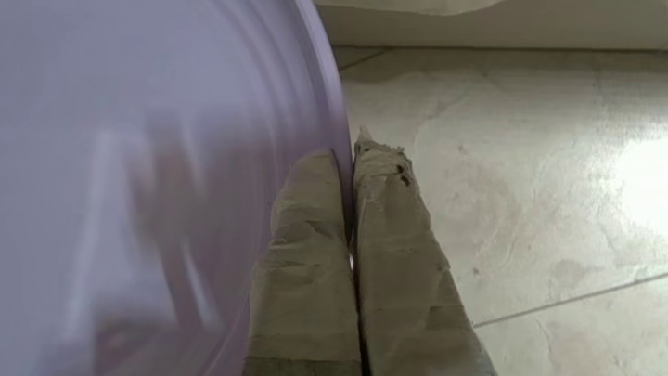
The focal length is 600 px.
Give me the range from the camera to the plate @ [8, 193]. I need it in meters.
0.175
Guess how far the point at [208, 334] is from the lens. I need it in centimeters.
16.2
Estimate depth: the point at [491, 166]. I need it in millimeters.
658
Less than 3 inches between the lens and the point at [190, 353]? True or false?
false
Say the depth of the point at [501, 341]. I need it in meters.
0.653
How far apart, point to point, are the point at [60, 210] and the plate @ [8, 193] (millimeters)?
18
